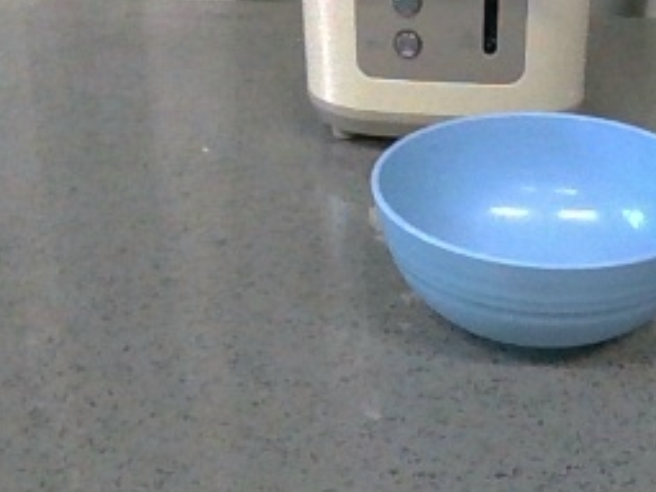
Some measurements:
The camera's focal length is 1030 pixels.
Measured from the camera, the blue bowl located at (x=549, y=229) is 443 millimeters away.
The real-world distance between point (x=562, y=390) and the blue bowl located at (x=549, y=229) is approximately 105 millimeters.
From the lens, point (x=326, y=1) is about 516 millimeters away.
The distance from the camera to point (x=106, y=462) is 338 millimeters.
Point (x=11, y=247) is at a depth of 478 millimeters.
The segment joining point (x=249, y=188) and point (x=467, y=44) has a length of 128 millimeters.
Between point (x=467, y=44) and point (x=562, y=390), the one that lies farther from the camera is point (x=467, y=44).
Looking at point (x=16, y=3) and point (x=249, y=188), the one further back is point (x=16, y=3).
